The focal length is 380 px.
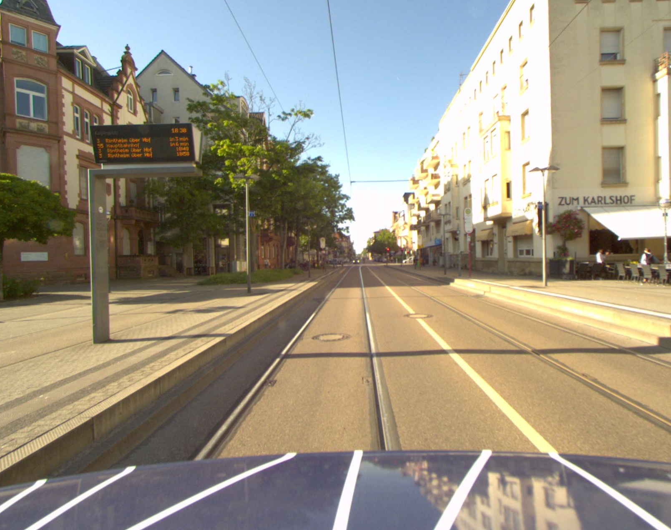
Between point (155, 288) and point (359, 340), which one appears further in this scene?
point (155, 288)

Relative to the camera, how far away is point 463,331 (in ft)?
26.5

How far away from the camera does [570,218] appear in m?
19.3

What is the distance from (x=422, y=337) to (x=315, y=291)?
1051 cm

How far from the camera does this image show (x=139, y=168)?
6157 millimetres

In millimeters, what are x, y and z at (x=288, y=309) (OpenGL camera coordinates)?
(-1342, -1323, -11436)

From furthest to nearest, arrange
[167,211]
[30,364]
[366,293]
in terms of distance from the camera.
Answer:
1. [167,211]
2. [366,293]
3. [30,364]

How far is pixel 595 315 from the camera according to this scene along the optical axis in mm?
7654

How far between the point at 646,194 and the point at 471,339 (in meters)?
19.9

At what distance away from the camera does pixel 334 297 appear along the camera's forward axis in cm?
1609

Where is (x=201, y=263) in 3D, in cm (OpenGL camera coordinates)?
(-1305, 13, -3858)

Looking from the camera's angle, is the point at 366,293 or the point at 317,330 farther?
the point at 366,293

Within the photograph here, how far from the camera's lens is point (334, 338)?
7.96 meters

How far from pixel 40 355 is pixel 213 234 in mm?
28819

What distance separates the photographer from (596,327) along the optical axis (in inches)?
292

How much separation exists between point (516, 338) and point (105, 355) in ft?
23.6

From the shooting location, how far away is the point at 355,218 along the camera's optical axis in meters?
57.7

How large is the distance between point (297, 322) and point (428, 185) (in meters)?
51.2

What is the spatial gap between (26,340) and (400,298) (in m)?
11.0

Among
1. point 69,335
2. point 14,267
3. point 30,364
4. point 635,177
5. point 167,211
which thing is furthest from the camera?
point 167,211

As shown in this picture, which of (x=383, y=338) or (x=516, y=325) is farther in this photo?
(x=516, y=325)

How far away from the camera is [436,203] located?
2223 inches

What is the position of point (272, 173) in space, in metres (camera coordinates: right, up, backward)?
(-3.78, 5.61, -23.66)
